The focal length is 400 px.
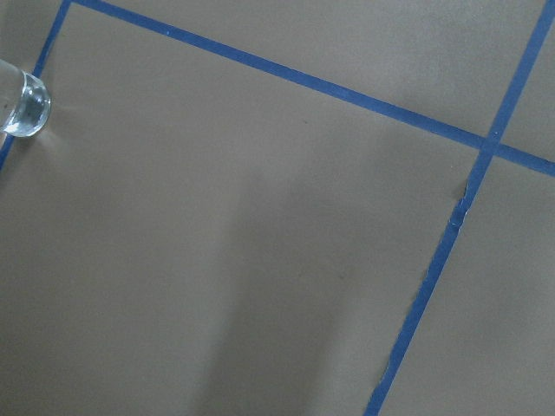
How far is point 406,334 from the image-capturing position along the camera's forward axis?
311 millimetres

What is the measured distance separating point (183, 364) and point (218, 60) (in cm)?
26.5

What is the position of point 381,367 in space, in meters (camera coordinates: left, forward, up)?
(-0.080, 0.313, -0.126)

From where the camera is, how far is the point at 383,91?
0.324 m

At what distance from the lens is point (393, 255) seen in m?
0.316

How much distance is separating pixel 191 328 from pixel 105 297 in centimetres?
8.5

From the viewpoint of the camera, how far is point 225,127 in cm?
34.6

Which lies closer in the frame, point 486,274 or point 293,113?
point 486,274

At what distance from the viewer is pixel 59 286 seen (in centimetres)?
36.7

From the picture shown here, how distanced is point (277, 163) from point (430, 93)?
0.133 m

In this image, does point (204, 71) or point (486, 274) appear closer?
point (486, 274)

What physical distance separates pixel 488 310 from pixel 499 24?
22.0 centimetres

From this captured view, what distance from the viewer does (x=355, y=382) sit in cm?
31.6

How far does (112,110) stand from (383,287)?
11.18 inches

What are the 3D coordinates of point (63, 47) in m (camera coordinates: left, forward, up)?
(0.204, 0.379, 0.151)

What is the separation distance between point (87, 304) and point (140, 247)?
7.3cm

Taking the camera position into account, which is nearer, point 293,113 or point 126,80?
point 293,113

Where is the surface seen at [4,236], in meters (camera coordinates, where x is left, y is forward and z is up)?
(0.260, 0.380, -0.028)

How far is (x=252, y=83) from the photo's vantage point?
0.344 metres

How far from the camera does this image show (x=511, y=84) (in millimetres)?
307

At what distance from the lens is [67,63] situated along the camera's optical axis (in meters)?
0.378
